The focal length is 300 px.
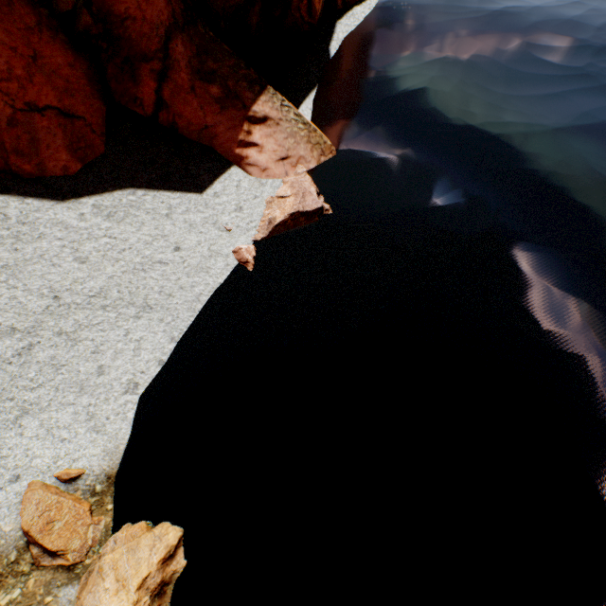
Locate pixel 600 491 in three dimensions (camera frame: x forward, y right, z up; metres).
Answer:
(5.76, 5.66, -3.59)

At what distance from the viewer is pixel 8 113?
7898 mm

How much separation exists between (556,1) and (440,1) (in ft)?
22.1

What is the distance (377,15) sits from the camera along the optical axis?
18359 mm

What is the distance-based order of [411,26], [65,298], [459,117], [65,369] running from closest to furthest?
[65,369]
[65,298]
[459,117]
[411,26]

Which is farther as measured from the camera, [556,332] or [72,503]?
[556,332]

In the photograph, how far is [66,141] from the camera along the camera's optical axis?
855cm

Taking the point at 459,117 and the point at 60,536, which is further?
the point at 459,117

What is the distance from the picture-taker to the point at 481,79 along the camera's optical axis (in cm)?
1395

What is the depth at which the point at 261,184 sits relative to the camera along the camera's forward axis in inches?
411

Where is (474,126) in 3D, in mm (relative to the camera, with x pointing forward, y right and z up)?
(12000, 6806, 6994)

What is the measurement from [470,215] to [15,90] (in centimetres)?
1329

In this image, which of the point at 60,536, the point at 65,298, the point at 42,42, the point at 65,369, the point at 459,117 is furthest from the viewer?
the point at 459,117

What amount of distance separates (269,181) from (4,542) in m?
10.8

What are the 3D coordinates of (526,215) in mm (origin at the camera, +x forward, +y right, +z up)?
(9469, 6998, 2737)

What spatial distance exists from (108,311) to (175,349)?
1.94 metres

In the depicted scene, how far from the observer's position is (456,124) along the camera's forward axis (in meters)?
12.1

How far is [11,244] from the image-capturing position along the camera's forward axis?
7.50m

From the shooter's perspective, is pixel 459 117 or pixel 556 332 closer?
pixel 556 332

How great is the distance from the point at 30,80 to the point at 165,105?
3385mm

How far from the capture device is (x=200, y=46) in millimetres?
10555

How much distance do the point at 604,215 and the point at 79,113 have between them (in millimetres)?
16041

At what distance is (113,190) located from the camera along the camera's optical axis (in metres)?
8.73
